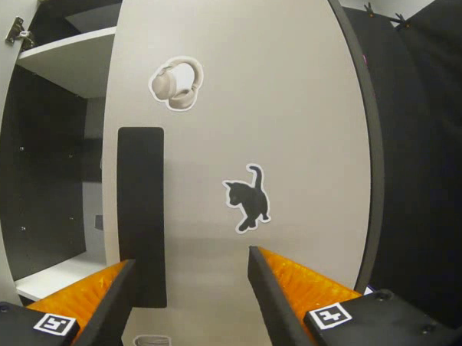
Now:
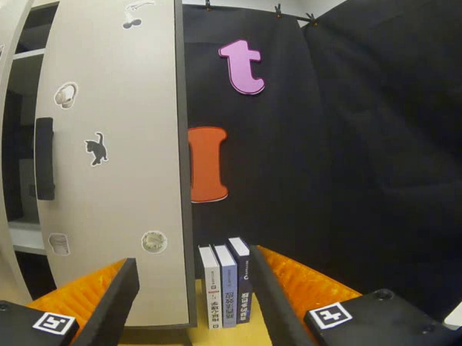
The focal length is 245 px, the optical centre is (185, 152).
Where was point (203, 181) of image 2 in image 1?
hidden
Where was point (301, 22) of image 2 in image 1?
[393, 23]
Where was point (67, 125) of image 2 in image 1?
[184, 148]
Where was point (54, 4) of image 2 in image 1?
out of view
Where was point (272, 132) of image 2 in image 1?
[385, 150]
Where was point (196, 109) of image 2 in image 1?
hidden
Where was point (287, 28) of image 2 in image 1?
[383, 29]
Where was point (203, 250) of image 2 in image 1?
hidden
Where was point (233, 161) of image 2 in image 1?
hidden
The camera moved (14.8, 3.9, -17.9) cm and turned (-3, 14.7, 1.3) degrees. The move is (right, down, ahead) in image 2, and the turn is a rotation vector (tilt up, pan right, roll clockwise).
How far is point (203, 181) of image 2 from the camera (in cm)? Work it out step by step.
Match in image 1: hidden, so can't triangulate
Estimated depth: about 93.7 cm
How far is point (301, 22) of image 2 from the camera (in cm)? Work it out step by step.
Match in image 1: (393, 23)
Lens distortion: too large to triangulate
Estimated depth: about 110.2 cm
